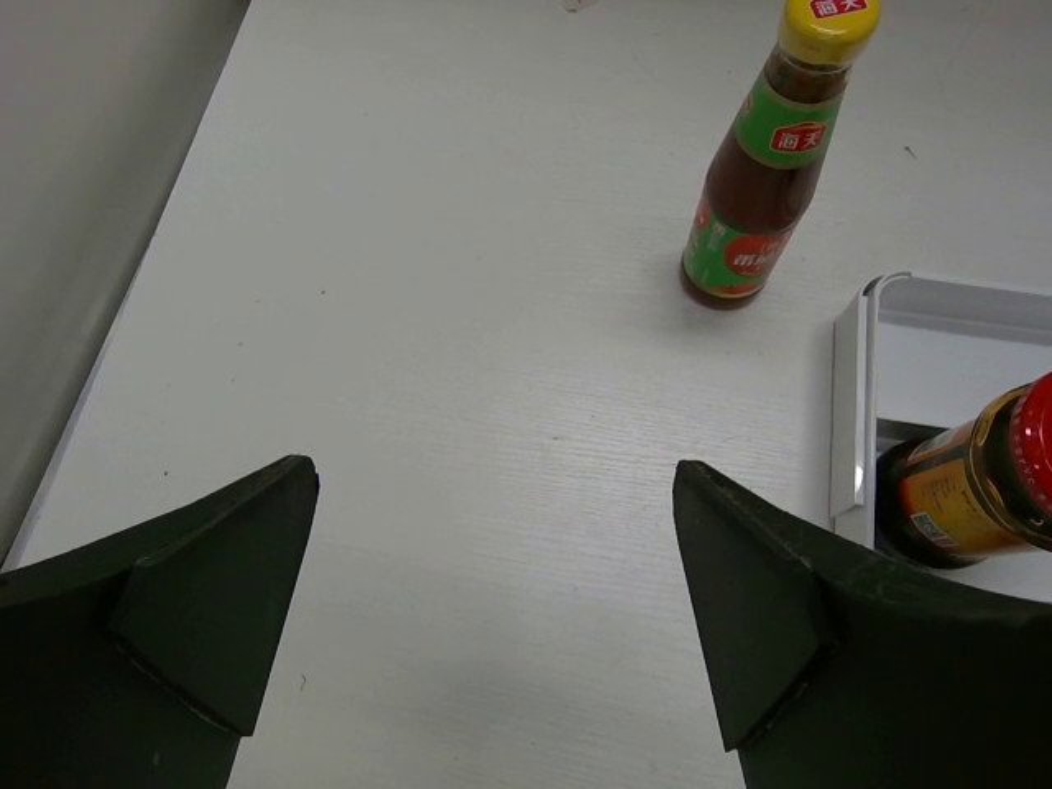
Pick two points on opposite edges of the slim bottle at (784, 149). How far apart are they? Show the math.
Physical span ≈ 4.4 cm
Edges: (731, 129), (823, 164)
Apparent span = √((823 - 731)² + (164 - 129)²) = 98 px
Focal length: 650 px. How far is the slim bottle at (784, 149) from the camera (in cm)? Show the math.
Distance from the camera = focal length × physical span / apparent span = 650 × 4.4 / 98 = 29.2 cm
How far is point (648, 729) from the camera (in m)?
0.325
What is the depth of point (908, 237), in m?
0.405
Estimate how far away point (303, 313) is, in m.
0.422
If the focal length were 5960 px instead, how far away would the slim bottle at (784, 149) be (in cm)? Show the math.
Distance from the camera = focal length × physical span / apparent span = 5960 × 4.4 / 98 = 267.6 cm
